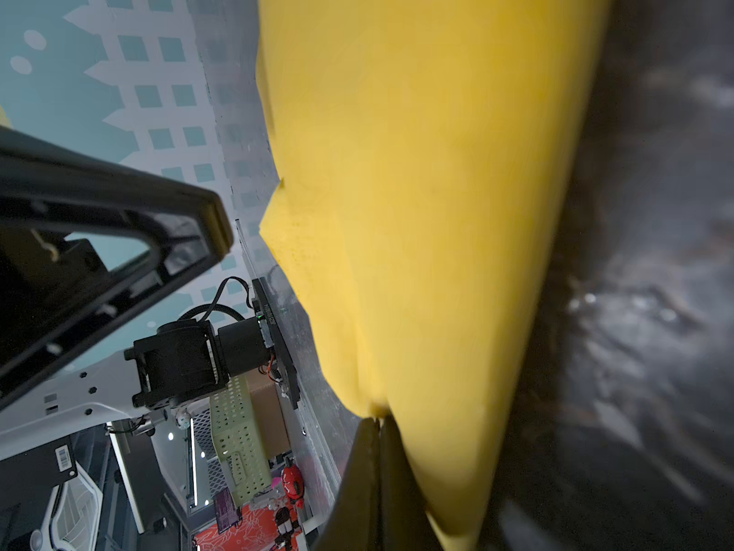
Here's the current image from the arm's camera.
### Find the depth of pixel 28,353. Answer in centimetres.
7.9cm

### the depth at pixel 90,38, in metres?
0.442m

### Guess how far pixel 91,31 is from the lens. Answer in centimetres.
44.0cm

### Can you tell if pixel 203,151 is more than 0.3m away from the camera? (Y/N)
Y

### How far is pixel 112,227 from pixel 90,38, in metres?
0.583m

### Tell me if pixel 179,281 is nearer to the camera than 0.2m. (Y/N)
Y

